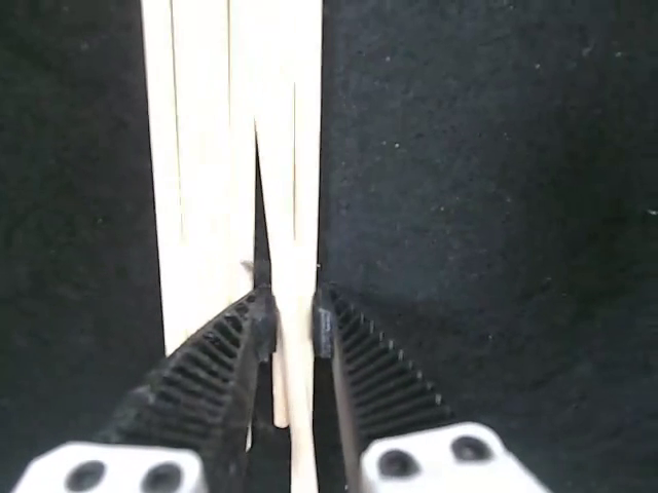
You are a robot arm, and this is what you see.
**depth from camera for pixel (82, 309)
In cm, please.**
12.3

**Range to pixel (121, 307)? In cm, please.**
12.3

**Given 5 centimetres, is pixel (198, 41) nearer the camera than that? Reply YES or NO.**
NO

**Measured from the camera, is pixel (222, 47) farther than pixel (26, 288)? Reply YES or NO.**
NO

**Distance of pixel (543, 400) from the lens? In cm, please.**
13.6

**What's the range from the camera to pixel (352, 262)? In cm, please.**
12.1

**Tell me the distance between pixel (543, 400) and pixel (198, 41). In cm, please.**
13.2

